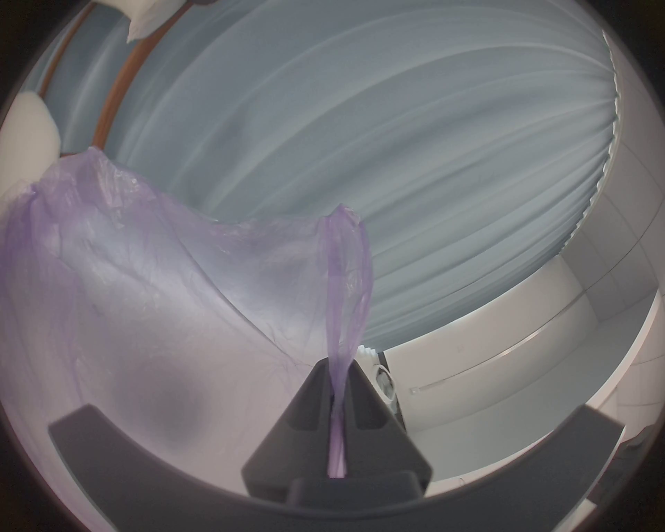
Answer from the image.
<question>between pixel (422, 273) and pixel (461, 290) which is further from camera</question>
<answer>pixel (461, 290)</answer>
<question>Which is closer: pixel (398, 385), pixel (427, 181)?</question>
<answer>pixel (427, 181)</answer>
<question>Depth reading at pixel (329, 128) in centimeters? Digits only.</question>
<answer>30.1</answer>
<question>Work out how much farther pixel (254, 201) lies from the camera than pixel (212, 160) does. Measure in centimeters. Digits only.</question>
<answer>9.0</answer>
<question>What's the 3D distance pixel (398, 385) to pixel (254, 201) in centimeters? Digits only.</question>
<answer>224.7</answer>
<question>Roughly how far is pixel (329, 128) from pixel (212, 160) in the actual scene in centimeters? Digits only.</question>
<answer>26.1</answer>
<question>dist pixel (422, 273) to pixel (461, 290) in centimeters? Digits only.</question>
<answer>50.2</answer>
